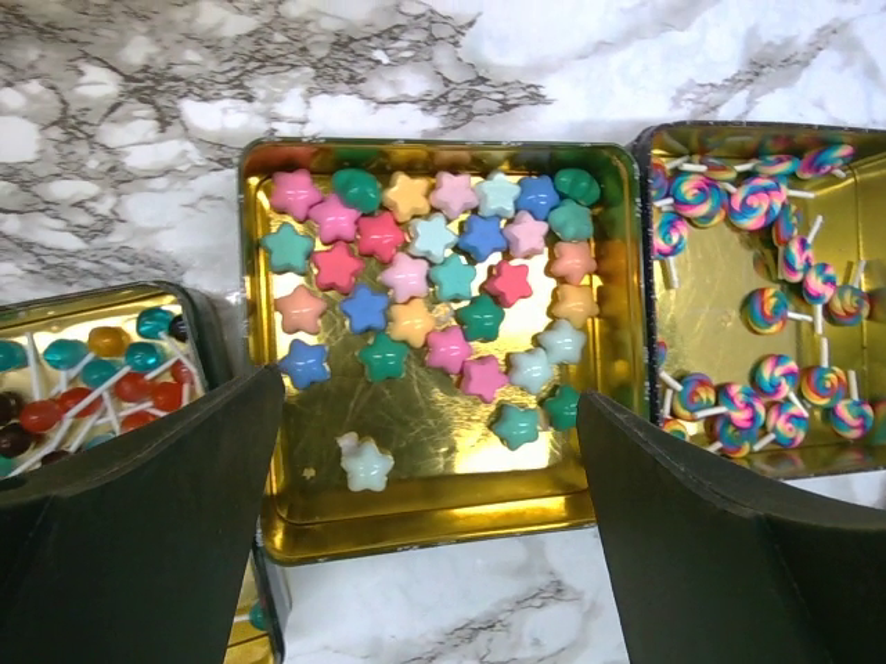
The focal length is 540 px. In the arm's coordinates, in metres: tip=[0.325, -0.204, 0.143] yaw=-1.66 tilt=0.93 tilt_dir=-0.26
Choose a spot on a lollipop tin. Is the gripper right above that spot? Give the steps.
Lollipop tin: at (780, 280)
Spot straight below the gripper: (382, 385)
Gap right in the image ≈ 0.230 m
Gap up in the image ≈ 0.058 m
Image right, in the arm's axes = (cos(yaw), sin(yaw)) = (cos(-1.66), sin(-1.66)) = (-0.089, -0.996)
Image up, in the arm's axes = (-sin(yaw), cos(yaw)) = (0.996, -0.089)
Move = gap right × image right + gap up × image up = 0.230 × (-0.089, -0.996) + 0.058 × (0.996, -0.089) = (0.037, -0.234) m
Target = tip + move = (0.325, -0.204) + (0.037, -0.234) = (0.362, -0.438) m
Distance to move = √(0.037² + (-0.234)²) = 0.237 m
Lined up (within 0.02 m)? 0.237 ≥ 0.02, so no
